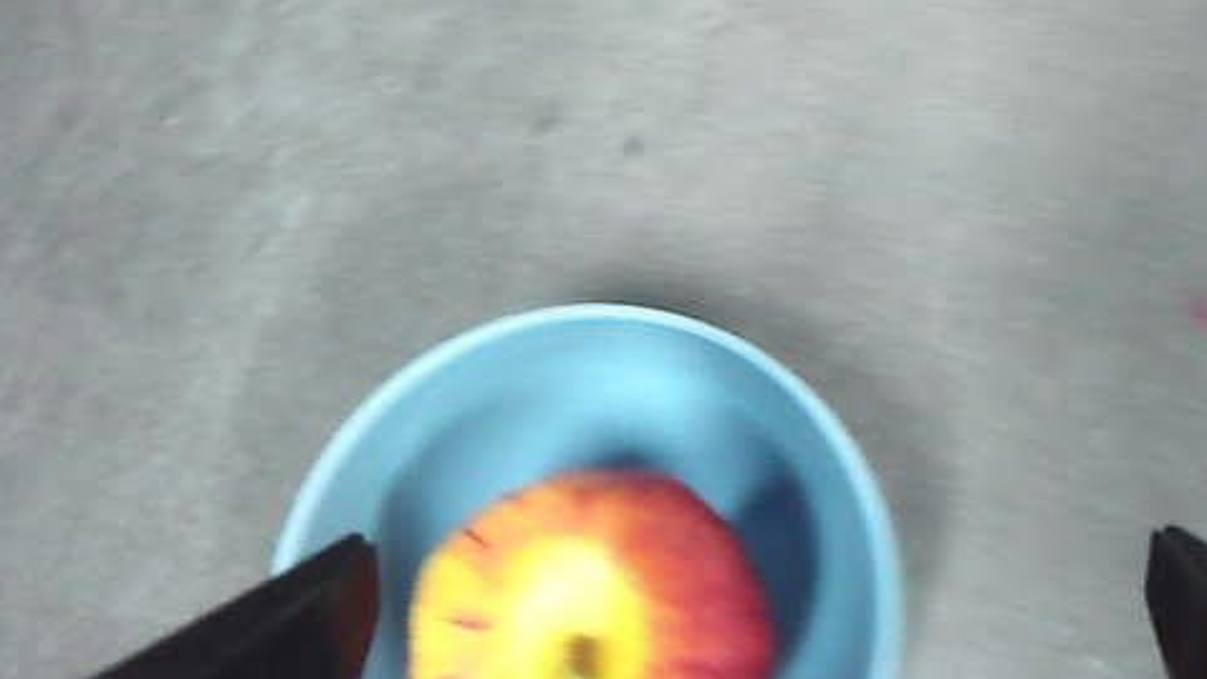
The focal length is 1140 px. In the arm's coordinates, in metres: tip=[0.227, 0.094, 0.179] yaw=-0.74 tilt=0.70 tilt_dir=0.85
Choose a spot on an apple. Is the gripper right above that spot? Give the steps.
Apple: pixel (589, 624)
Spot straight below the gripper: (770, 621)
Error right in the picture: about -0.033 m
Error up in the picture: about -0.001 m
Picture right, in the arm's axes = (cos(yaw), sin(yaw)) = (cos(-0.74), sin(-0.74)) = (0.738, -0.674)
Picture up, in the arm's axes = (-sin(yaw), cos(yaw)) = (0.674, 0.738)
Move = error right * picture right + error up * picture up = -0.033 * (0.738, -0.674) + (-0.001) * (0.674, 0.738) = (-0.025, 0.022) m
New position = tip + move = (0.227, 0.094) + (-0.025, 0.022) = (0.202, 0.116) m
Distance to move = sqrt((-0.025)^2 + 0.022^2) = 0.033 m
Lined up (within 0.02 m)? 0.033 >= 0.02, so no
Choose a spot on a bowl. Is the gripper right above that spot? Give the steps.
Bowl: pixel (529, 397)
Spot straight below the gripper: (770, 621)
Error right in the picture: about -0.056 m
Error up in the picture: about 0.051 m
Picture right, in the arm's axes = (cos(yaw), sin(yaw)) = (cos(-0.74), sin(-0.74)) = (0.738, -0.674)
Picture up, in the arm's axes = (-sin(yaw), cos(yaw)) = (0.674, 0.738)
Move = error right * picture right + error up * picture up = -0.056 * (0.738, -0.674) + 0.051 * (0.674, 0.738) = (-0.007, 0.075) m
New position = tip + move = (0.227, 0.094) + (-0.007, 0.075) = (0.220, 0.169) m
Distance to move = sqrt((-0.007)^2 + 0.075^2) = 0.075 m
Lined up (within 0.02 m)? 0.075 >= 0.02, so no
